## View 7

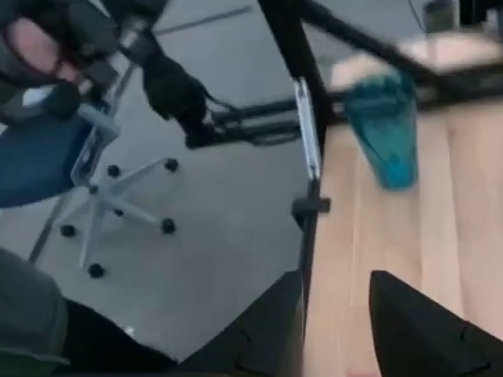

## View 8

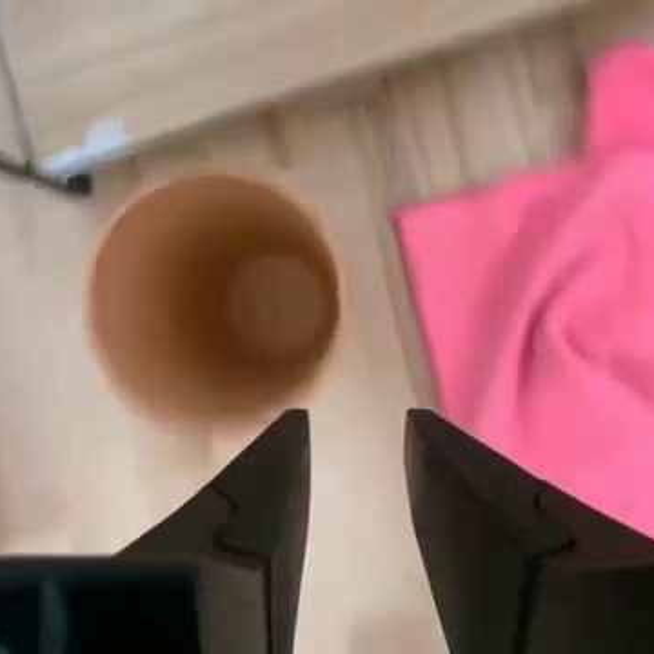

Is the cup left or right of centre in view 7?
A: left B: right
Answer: B: right
